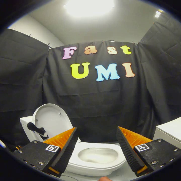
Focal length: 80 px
Prompt: How far into the scene is the spot at <104, 63>, counting from the camera?
Response: around 1.35 m

Prompt: From this vantage point, how far off is the spot at <100, 67>?
Response: around 1.34 m

Prompt: Any idea how far the spot at <98, 73> is from the spot at <100, 67>?
Response: around 0.14 m

Prompt: depth of the spot at <122, 63>
Response: around 1.30 m

Prompt: Find the distance between the spot at <98, 73> and the camera.
Response: around 1.31 m

Prompt: So how far away from us is the spot at <111, 139> in this picture?
Response: around 1.02 m

Prompt: What's the camera's distance to the spot at <37, 64>?
Response: around 1.18 m

Prompt: From where this photo was taken, how far away is the spot at <145, 100>?
Response: around 1.04 m

